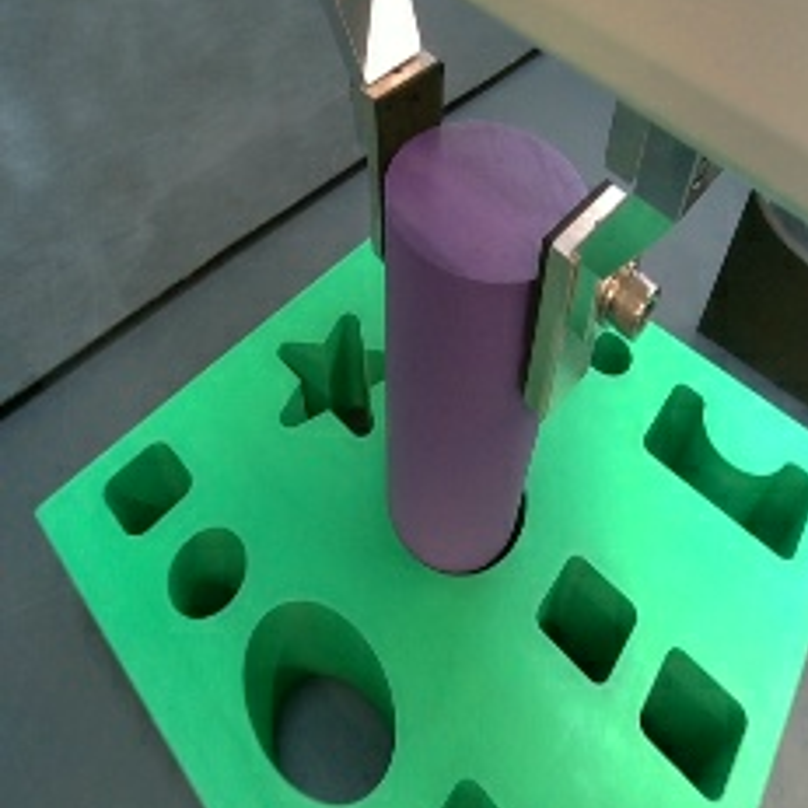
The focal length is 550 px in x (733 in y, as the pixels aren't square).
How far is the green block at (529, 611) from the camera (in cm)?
19.2
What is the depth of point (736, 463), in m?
0.22
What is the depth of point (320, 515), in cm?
20.4
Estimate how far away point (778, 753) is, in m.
0.21
